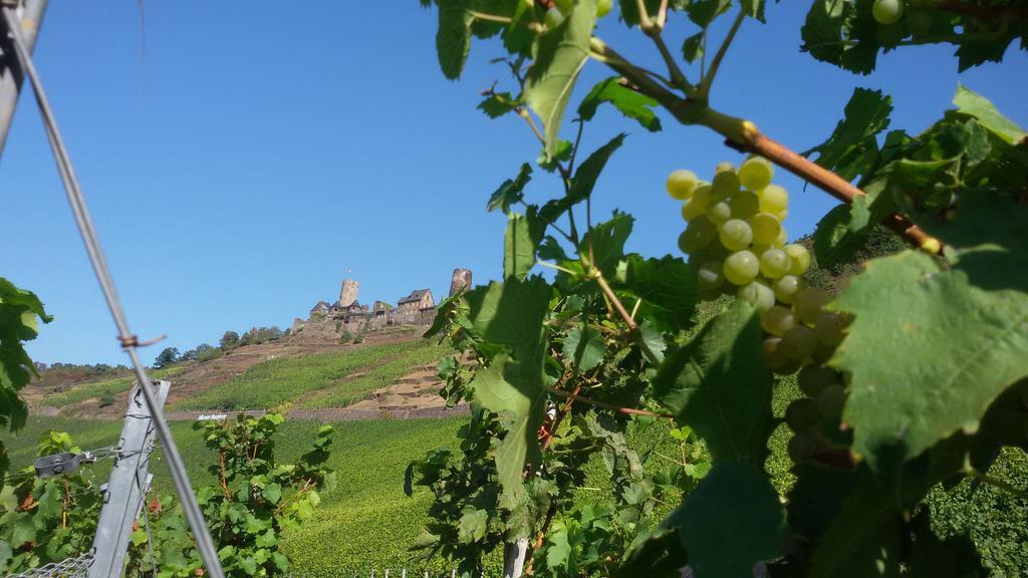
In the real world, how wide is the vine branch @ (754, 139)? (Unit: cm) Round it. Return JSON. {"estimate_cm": 1}
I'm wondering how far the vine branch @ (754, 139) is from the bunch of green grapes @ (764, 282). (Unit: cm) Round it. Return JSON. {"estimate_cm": 7}
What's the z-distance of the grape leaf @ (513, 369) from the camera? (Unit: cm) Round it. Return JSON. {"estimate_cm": 51}
